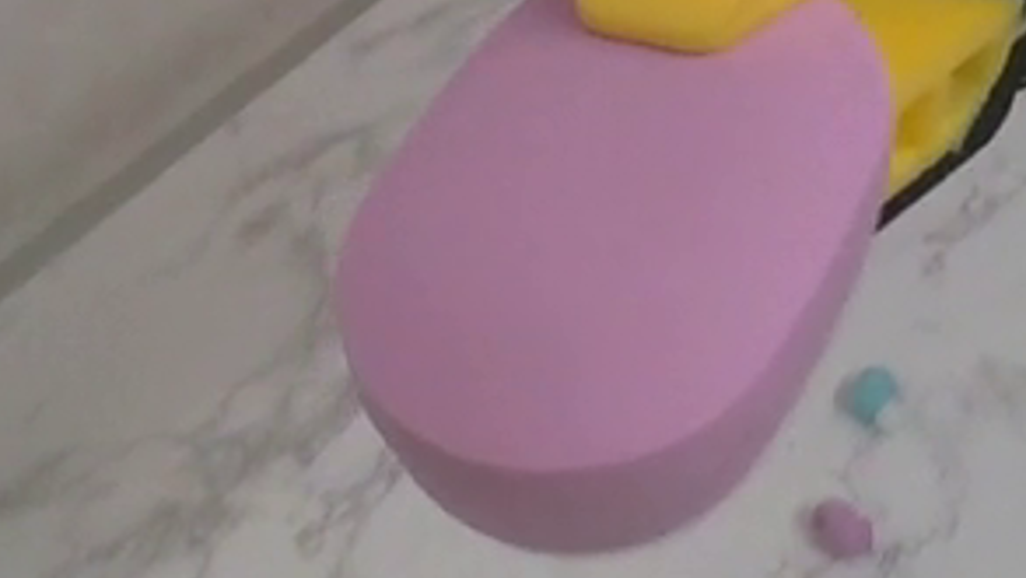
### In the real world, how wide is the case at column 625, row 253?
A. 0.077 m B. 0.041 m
B

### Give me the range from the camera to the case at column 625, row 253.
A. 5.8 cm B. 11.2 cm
B

